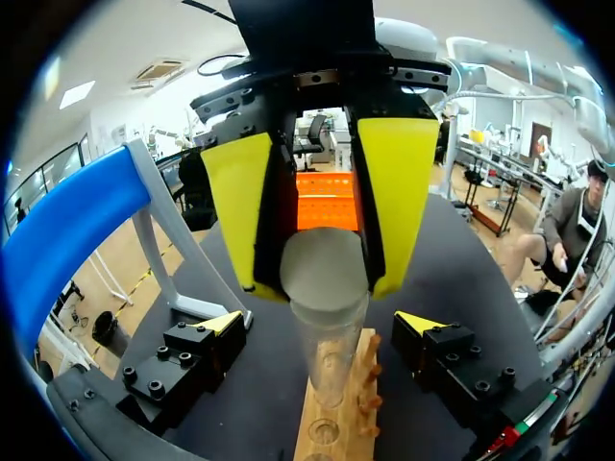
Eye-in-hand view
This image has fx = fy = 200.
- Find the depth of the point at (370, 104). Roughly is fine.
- The camera is 7 cm from the point at (370, 104).
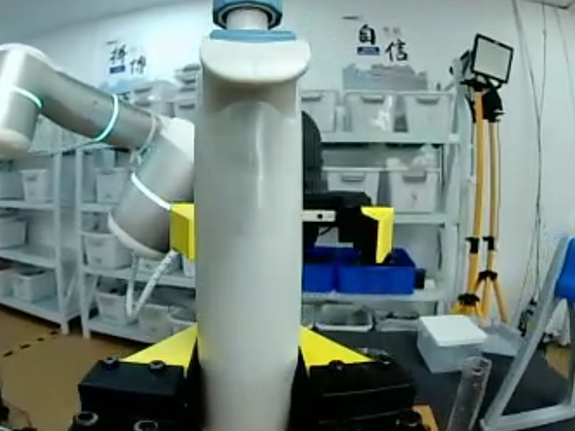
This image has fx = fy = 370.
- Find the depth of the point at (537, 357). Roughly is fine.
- The camera is 55 cm from the point at (537, 357).
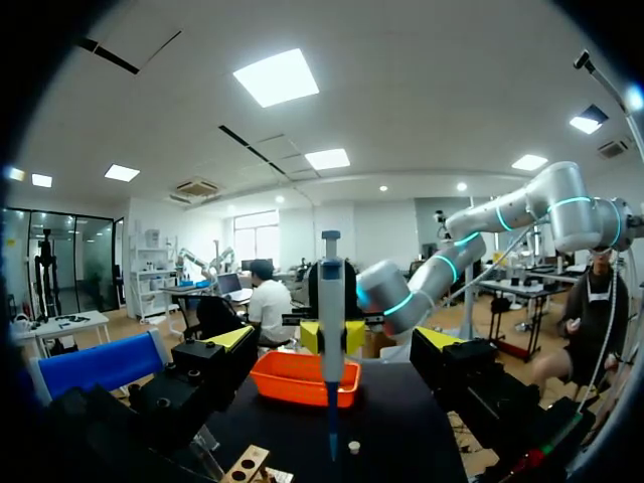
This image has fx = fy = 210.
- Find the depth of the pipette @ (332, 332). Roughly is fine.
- The camera is 18 cm from the pipette @ (332, 332).
